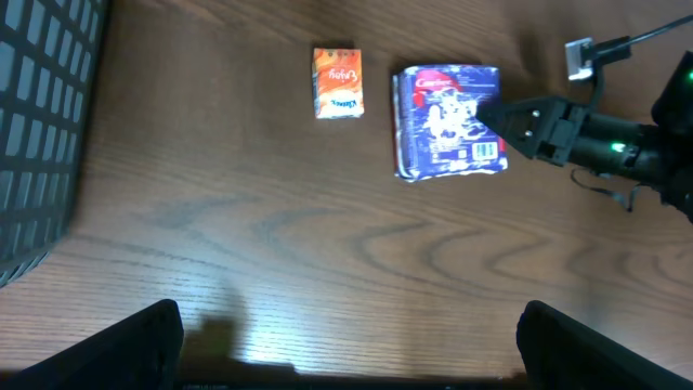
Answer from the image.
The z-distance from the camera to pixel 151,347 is 8.2 centimeters.
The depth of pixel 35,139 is 25.1 centimeters.
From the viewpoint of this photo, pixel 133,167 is 37.0 centimeters away.
